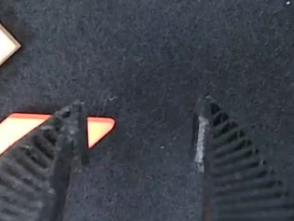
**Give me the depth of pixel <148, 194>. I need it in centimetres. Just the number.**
15.7

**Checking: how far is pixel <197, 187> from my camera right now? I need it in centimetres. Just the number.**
15.9

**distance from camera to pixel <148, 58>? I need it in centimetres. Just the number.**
14.7

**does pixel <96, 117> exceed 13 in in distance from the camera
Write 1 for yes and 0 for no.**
0

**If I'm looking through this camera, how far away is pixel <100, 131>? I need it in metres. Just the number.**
0.142

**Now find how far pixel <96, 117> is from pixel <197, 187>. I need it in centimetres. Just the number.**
4.5

